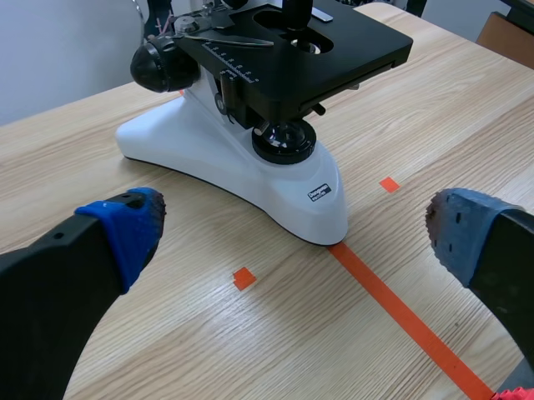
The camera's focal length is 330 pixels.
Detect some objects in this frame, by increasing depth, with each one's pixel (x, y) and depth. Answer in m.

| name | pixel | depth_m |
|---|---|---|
| white and black microscope | [250, 72] | 0.214 |
| orange tape strip | [467, 381] | 0.273 |
| orange tape strip | [244, 278] | 0.324 |
| orange tape square | [388, 183] | 0.404 |
| brown cardboard box | [498, 35] | 0.892 |

